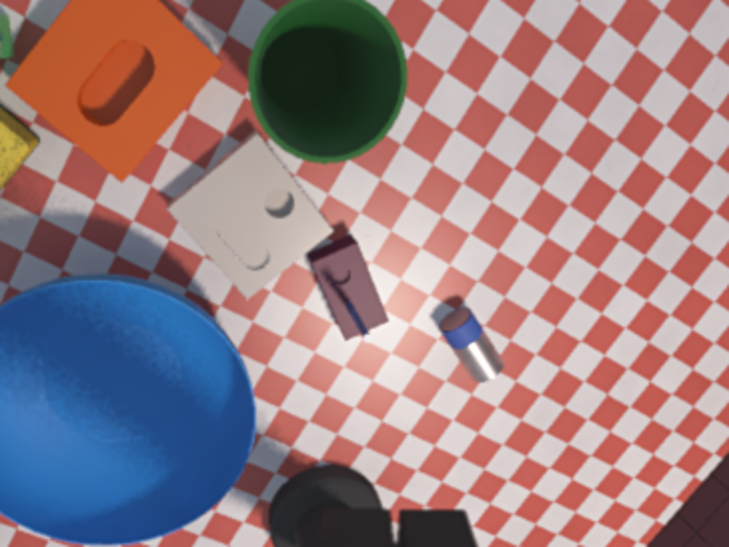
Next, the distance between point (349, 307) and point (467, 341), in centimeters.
9.0 cm
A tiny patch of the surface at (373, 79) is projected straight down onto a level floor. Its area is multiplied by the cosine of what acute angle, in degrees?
84°
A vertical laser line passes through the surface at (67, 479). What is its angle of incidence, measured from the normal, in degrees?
39°
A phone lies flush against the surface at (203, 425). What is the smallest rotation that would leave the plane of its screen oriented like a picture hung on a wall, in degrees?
58°
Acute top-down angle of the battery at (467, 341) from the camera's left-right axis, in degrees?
57°
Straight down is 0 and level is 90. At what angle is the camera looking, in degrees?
22°
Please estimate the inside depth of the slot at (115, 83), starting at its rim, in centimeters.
1.7 cm
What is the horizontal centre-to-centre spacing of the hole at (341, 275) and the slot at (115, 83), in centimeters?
17.5 cm
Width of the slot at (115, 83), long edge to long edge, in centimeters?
2.6 cm
